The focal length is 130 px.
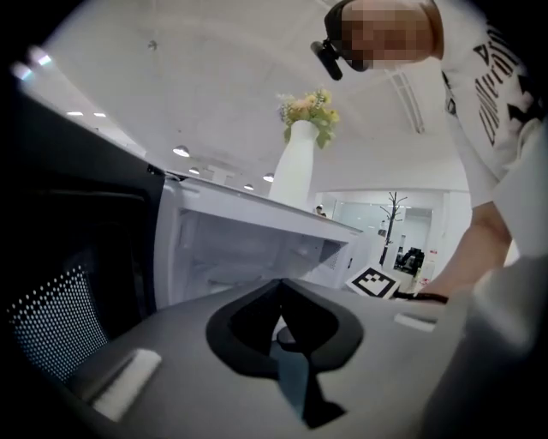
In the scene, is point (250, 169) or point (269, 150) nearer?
point (269, 150)

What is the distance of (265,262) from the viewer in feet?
1.441

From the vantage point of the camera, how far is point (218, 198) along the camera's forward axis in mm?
123

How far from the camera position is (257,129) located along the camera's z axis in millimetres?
3175

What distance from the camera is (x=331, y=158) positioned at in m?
3.616

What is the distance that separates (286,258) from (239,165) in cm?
571.3

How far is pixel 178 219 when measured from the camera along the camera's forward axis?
0.360ft

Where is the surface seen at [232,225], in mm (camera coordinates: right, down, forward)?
(-136, 25, 381)

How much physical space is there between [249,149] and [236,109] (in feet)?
5.223

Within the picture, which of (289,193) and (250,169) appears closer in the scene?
(289,193)

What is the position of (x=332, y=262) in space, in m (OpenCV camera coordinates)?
(0.117, 0.098, 0.254)

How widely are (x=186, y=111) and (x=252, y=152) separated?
2.439m

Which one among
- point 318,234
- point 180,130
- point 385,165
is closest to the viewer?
point 318,234

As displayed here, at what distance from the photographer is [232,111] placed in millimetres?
2608

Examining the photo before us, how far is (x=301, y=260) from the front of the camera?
336mm

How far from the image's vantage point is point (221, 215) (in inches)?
4.98

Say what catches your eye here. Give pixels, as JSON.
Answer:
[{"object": "door", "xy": [51, 318]}]

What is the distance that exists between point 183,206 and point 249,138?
427.3 cm
